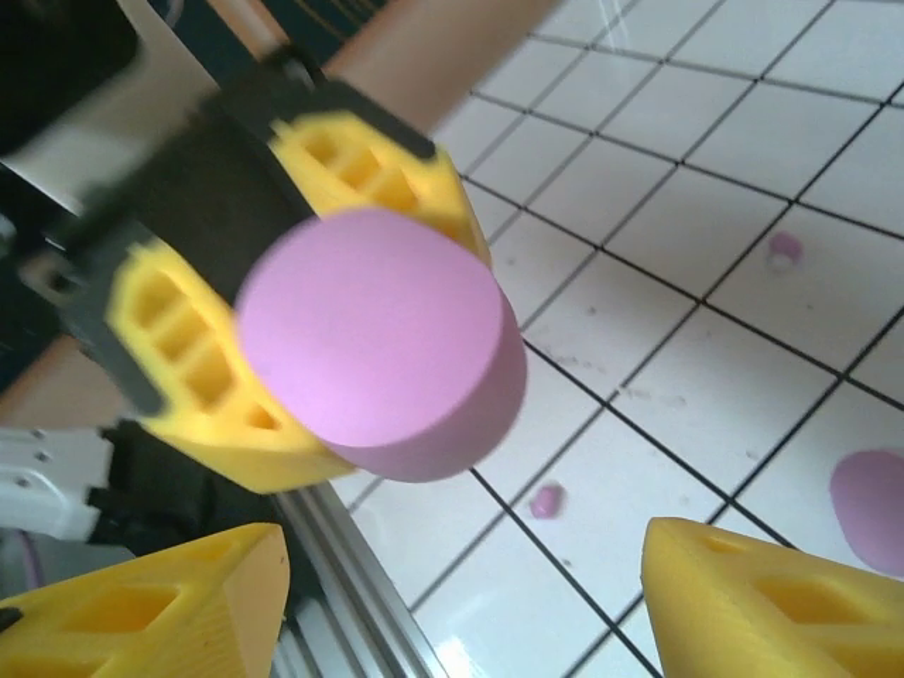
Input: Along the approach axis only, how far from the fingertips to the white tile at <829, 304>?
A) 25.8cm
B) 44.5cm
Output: A)
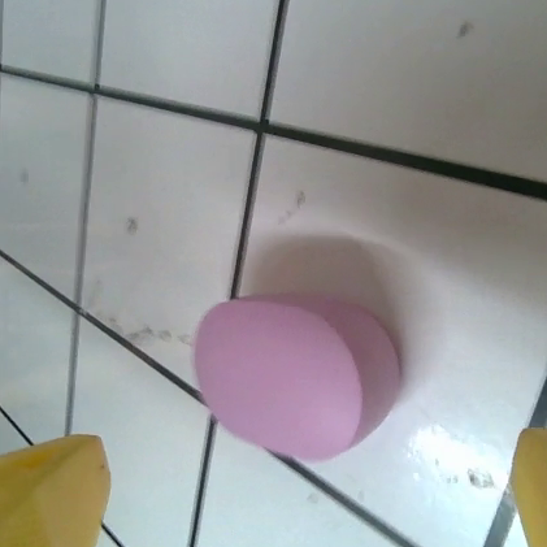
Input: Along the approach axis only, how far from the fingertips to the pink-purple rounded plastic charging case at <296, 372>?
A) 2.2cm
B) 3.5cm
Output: B)
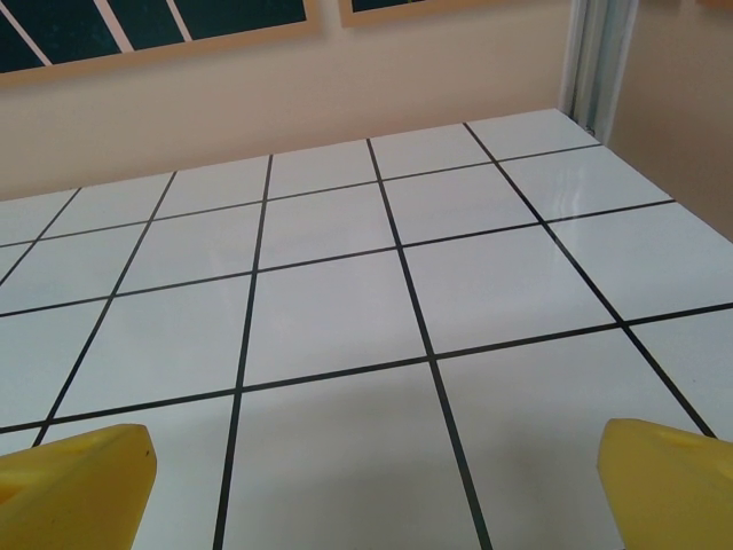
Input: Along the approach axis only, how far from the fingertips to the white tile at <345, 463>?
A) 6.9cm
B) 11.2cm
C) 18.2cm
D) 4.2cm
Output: A)
